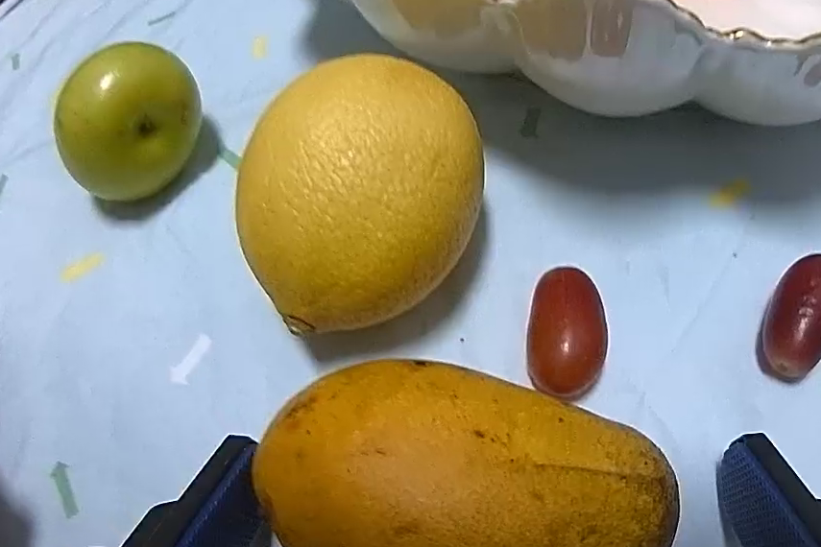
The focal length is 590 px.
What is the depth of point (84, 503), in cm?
10.8
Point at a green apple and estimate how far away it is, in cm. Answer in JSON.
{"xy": [127, 121], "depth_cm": 13.7}
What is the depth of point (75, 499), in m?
0.11
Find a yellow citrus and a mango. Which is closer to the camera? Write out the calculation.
Yellow citrus: pixel (359, 193), depth ≈ 10.7 cm
Mango: pixel (468, 500), depth ≈ 8.4 cm
Compare the depths: 8.4 < 10.7
Closer to the camera: mango
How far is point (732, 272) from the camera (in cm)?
14.7
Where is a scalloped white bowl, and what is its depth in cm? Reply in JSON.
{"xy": [631, 35], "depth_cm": 11.0}
